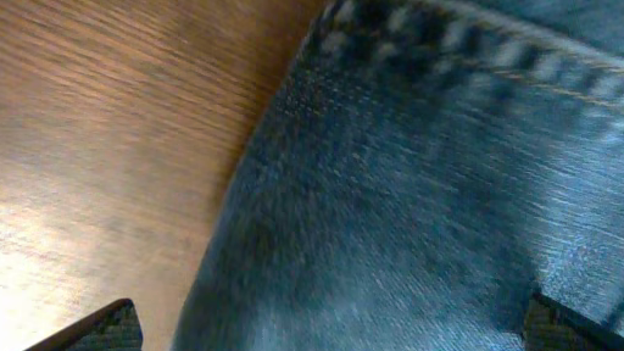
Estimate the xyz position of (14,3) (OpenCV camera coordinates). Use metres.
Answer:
(-0.068, -0.039, 0.094)

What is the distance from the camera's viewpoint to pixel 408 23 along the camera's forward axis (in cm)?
9.1

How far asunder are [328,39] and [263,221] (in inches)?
1.81

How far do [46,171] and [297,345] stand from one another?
8.0cm

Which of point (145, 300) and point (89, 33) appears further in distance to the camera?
point (145, 300)

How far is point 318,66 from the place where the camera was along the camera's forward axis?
9.4cm

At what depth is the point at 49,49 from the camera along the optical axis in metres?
0.098

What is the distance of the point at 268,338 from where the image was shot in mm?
96

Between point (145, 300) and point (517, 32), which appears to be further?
point (145, 300)

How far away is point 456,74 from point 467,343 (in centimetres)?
6.5

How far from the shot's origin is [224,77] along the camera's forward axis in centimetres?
10.3

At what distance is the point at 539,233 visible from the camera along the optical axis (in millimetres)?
93

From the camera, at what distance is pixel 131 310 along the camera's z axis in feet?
0.309

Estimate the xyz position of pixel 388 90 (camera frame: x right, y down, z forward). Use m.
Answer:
(0.018, -0.020, 0.092)

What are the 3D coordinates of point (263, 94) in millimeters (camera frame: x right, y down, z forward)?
(-13, -21, 106)

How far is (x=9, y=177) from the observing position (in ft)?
0.352

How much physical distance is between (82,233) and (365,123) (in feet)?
0.279

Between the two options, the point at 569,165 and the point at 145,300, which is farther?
the point at 145,300

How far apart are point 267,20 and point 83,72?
47mm

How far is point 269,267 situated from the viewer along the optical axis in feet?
0.316
